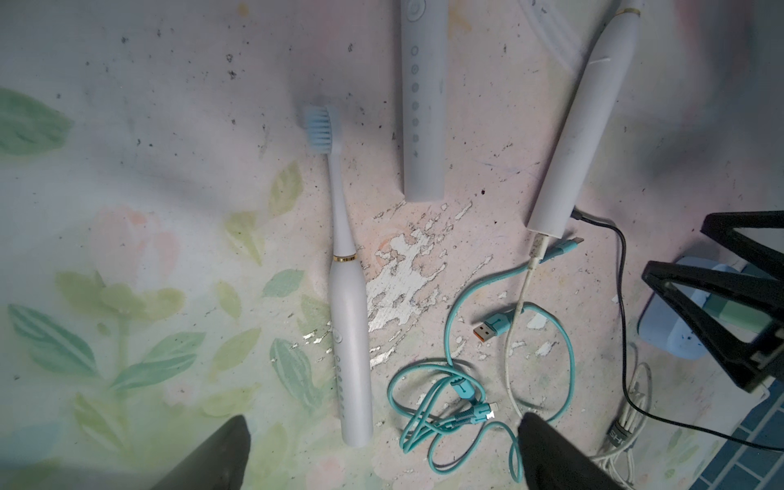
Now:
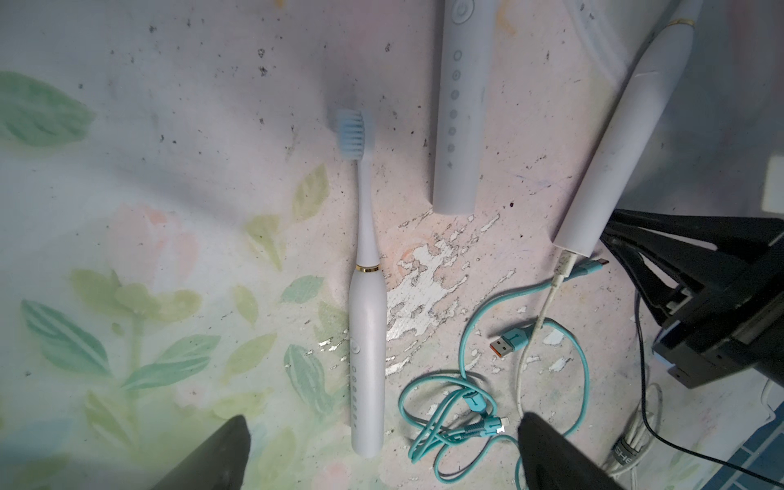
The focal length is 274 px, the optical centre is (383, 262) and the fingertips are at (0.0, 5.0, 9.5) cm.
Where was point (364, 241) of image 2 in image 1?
[339, 231]
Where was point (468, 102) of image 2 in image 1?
[427, 93]
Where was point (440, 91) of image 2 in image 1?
[402, 86]
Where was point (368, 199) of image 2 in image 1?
[340, 190]
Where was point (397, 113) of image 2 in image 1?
[364, 109]
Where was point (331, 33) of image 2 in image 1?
[295, 36]
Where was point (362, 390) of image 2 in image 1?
[347, 379]
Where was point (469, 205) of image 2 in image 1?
[438, 192]
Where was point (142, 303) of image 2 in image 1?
[126, 303]
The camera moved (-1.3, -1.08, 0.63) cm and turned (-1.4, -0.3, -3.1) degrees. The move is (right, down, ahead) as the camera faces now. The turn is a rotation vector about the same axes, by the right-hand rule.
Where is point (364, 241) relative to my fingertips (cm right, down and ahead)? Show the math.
In image 1: (339, 231)
Lens distortion: small
Corrected for the turn = (339, 231) rotated by (1.4, 0.3, 3.1) degrees = (342, 222)
Parallax in x = 342 - 364 = -22 px
Pixels from centre = 342 - 383 = -41 px
Depth = (focal length · move right - pixels from centre · move ahead) / parallax = (274 · (-1.3) - (-41) · 0.63) / (-22) = (-356.2 - (-25.83)) / (-22) = -330.37 / (-22) = 15.0 cm
Right of the camera = (x - centre x) · depth / focal length = (364 - 383) · 15.0 / 274 = -1.0 cm
Down from the camera = (y - centre y) · depth / focal length = (241 - 262) · 15.0 / 274 = -1.1 cm
From the fingertips = (right, down, depth) - fingertips = (-1.0, -1.1, 15.0) - (0.0, 5.0, 9.5) = (-1.0, -6.1, 5.5) cm
Between the fingers? no
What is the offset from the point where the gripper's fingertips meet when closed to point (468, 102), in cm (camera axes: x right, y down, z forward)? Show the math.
In image 1: (427, 93)
Lens distortion: small
Corrected for the turn = (427, 93) rotated by (1.4, 0.3, 3.1) degrees = (439, 86)
Parallax in x = 439 - 468 = -29 px
Pixels from centre = 439 - 383 = 56 px
Depth = (focal length · move right - pixels from centre · move ahead) / parallax = (274 · (-1.3) - 56 · 0.63) / (-29) = (-356.2 - 35.28) / (-29) = -391.48 / (-29) = 13.5 cm
Right of the camera ≈ 4.2 cm
Down from the camera ≈ -7.4 cm
From the fingertips = (right, down, depth) - fingertips = (4.2, -7.4, 13.5) - (0.0, 5.0, 9.5) = (4.2, -12.4, 4.0) cm
Between the fingers? no
